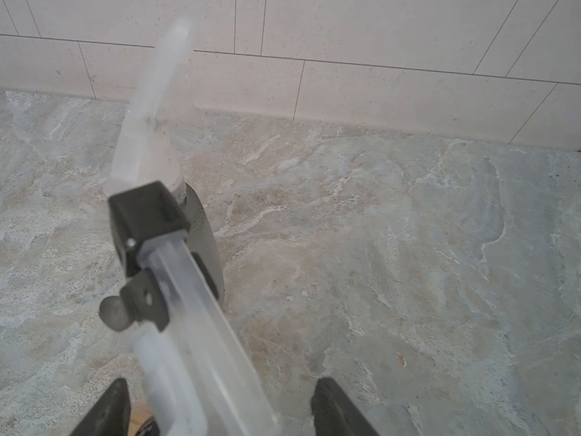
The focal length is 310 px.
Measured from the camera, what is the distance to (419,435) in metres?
0.268

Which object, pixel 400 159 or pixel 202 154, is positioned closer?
pixel 202 154

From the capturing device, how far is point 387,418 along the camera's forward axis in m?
0.269

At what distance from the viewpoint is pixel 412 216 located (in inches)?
15.69

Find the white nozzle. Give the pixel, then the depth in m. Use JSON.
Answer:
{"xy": [163, 75], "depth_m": 0.134}

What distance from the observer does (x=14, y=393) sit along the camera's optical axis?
21.6cm

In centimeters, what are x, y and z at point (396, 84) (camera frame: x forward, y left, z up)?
(45.2, -13.3, 16.4)

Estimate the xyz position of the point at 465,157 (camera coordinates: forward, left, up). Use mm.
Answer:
(470, -221, 74)

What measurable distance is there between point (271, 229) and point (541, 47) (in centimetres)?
35.9

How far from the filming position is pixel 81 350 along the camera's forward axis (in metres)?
0.245

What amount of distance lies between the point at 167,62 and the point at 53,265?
0.263 m

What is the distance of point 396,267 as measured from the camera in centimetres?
35.4

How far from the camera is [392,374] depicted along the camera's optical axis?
11.43 inches

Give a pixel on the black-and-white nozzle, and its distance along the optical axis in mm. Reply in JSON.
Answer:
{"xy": [148, 255], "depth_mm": 105}

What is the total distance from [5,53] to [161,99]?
19.62 inches

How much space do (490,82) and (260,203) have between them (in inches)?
12.63

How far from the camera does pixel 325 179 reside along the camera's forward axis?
0.409 m

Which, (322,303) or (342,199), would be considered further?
(342,199)

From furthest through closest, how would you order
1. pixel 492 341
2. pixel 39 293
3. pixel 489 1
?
pixel 489 1 → pixel 492 341 → pixel 39 293
